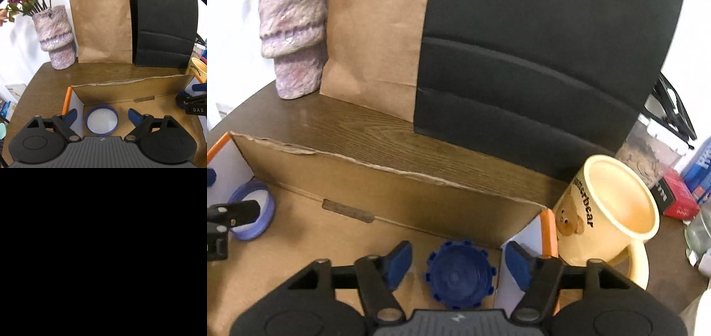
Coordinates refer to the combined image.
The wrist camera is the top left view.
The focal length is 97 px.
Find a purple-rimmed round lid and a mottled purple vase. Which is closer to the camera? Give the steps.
Purple-rimmed round lid: pixel (101, 120), depth: about 19.2 cm
Mottled purple vase: pixel (55, 42), depth: about 26.8 cm
Depths: 19.2 < 26.8
Answer: purple-rimmed round lid
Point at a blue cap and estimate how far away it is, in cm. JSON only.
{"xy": [181, 105], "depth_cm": 18.0}
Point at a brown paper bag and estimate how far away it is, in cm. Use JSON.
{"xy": [103, 32], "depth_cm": 28.8}
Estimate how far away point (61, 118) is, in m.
0.10
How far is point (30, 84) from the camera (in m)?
0.32
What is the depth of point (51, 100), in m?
0.25
